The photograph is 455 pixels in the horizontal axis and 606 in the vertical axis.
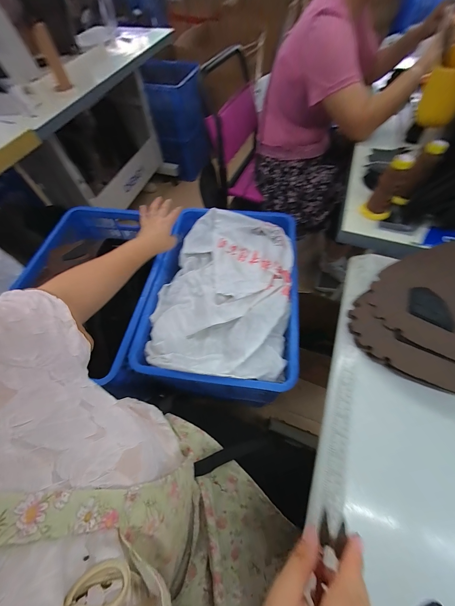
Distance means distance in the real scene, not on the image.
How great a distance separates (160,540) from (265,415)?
782 millimetres

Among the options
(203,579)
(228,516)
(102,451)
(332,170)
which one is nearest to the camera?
(102,451)

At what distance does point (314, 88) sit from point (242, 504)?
107.9 centimetres

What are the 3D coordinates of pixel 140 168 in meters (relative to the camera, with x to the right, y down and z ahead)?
(-0.525, -0.812, 1.342)

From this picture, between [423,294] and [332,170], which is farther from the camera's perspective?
[332,170]

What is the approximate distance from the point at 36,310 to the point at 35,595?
0.249 metres

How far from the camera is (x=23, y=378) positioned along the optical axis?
0.646ft

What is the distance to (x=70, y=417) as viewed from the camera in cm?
20.5

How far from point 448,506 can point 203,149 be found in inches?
69.33

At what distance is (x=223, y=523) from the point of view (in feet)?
1.351

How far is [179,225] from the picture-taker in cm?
78.0

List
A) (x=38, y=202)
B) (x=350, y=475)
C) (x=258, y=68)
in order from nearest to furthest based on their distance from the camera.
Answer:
(x=350, y=475) → (x=38, y=202) → (x=258, y=68)

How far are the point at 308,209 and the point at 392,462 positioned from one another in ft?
2.746

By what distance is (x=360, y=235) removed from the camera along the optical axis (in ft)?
1.635

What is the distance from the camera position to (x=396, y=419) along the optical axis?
0.561 metres

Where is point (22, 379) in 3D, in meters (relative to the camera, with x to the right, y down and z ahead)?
(-0.181, 0.067, 0.196)

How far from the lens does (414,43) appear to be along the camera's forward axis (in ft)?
2.307

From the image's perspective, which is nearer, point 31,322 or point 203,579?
point 31,322

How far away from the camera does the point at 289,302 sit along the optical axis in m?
0.593

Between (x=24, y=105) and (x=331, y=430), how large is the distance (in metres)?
1.284

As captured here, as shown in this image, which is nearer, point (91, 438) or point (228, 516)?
point (91, 438)

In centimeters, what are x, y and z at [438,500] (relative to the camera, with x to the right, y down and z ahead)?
(44.4, 41.6, 46.8)

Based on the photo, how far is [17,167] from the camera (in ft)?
3.330
